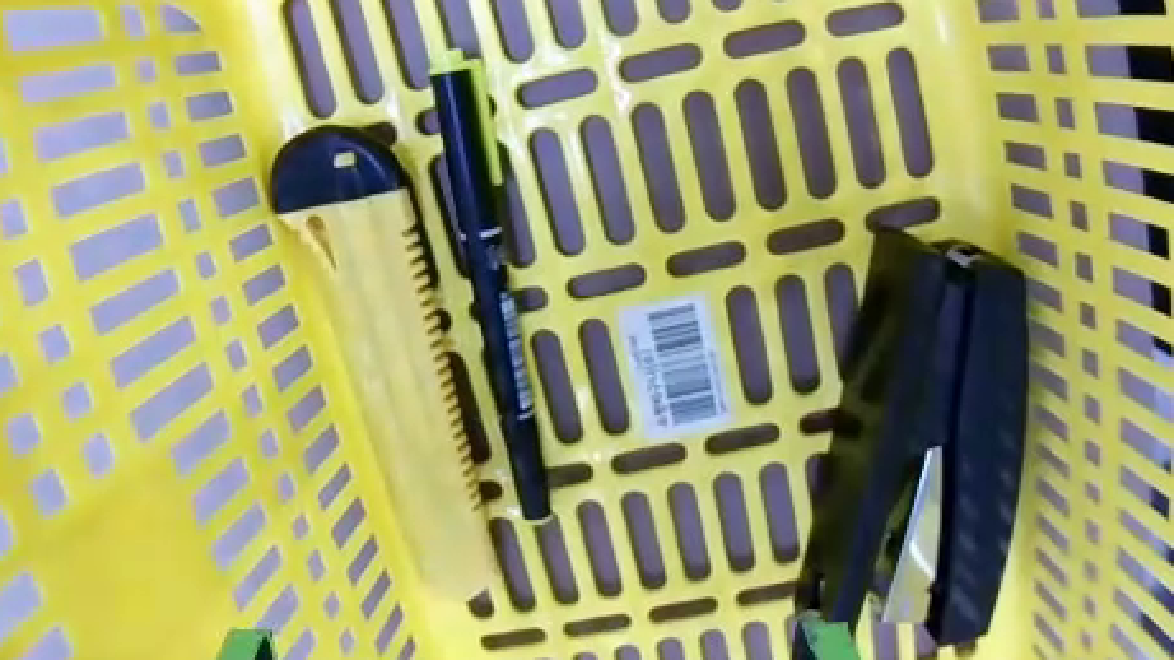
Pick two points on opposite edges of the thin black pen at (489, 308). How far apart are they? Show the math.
True size ~ 12.9 cm
Endpoints: (450, 60), (522, 516)
Size in the image = sqrt((522 - 450)**2 + (516 - 60)**2) = 462 px
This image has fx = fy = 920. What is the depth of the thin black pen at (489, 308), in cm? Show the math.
Depth = focal length * true size / size in the image = 920 * 12.9 / 462 = 25.7 cm
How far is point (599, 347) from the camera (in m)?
0.254
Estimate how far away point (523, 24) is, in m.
0.229
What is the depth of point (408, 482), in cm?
25.9
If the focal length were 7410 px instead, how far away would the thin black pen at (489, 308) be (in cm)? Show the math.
Depth = focal length * true size / size in the image = 7410 * 12.9 / 462 = 206.9 cm
